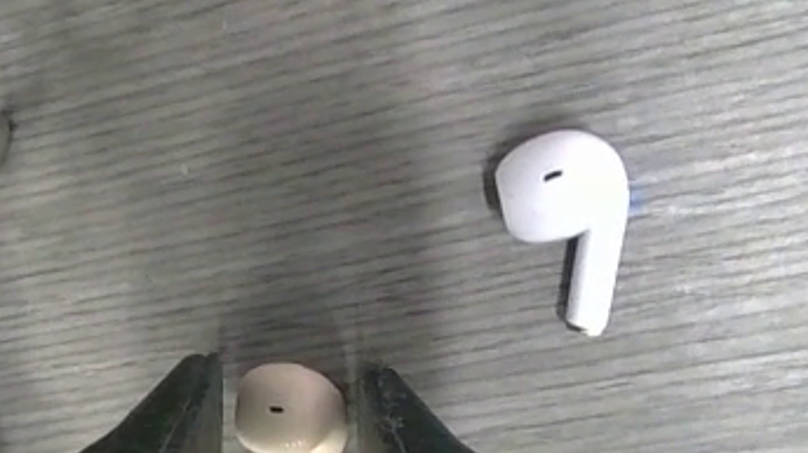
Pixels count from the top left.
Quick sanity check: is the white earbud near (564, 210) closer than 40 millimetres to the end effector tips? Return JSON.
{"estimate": false}
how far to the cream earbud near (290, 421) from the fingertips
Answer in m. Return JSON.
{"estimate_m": 0.005}
